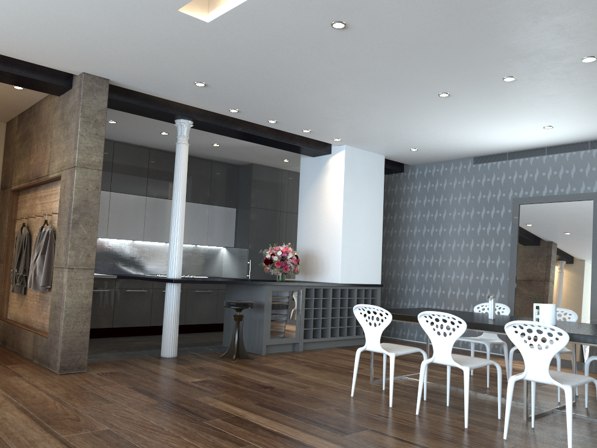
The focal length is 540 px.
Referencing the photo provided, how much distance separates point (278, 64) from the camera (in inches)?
195

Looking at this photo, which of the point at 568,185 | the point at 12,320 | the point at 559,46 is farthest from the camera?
the point at 568,185

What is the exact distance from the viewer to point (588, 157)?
7.13 meters

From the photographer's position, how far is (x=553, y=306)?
4.59m

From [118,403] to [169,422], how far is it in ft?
2.25

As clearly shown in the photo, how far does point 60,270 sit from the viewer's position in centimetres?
538

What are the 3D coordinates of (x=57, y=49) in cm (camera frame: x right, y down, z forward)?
(-218, -158, 485)

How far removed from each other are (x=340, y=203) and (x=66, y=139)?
3886 millimetres

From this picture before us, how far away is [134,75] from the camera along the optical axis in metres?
5.43

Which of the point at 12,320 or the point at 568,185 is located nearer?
the point at 12,320

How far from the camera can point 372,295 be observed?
8.52 metres

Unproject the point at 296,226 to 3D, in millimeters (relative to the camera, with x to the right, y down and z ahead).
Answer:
(-46, 41, 10297)

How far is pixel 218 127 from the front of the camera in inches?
272

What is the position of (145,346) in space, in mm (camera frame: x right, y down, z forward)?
(-2037, 1633, 7127)

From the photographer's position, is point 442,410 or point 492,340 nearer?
point 442,410

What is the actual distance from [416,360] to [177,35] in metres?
4.92

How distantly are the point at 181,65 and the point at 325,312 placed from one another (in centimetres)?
415

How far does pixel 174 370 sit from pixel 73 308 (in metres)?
1.21

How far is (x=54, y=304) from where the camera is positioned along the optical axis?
17.8ft

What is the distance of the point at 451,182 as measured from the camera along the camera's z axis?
8.67m

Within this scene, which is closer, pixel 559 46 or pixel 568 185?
pixel 559 46

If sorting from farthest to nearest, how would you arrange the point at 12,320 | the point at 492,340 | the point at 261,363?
1. the point at 12,320
2. the point at 261,363
3. the point at 492,340

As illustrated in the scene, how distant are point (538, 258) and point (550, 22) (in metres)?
4.27
